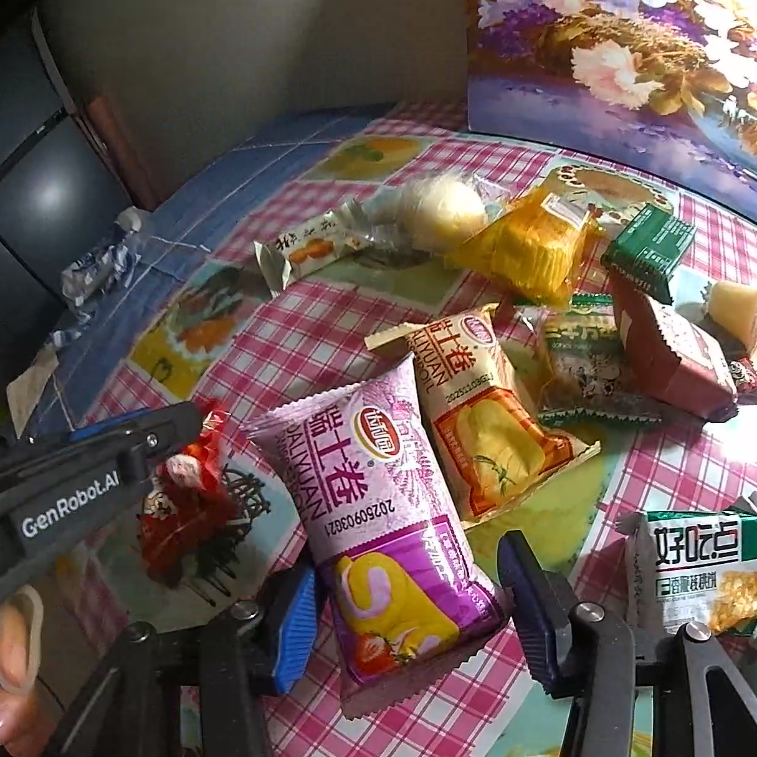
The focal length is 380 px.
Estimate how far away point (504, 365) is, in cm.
15.8
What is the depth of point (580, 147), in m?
0.272
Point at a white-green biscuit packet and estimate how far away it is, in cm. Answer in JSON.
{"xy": [699, 571], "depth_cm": 11.0}
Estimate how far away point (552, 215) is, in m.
0.165
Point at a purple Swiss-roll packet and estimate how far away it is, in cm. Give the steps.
Position in the image: (381, 502)
Endpoints: (313, 558), (453, 503)
Span in pixels = √((453 - 313)² + (558 - 503)²) = 150 px
Actual span ≈ 4.1 cm
Distance = focal length · actual span / span in pixels = 380 · 4.1 / 150 = 10.4 cm
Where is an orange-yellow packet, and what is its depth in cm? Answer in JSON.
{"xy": [487, 421], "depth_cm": 14.0}
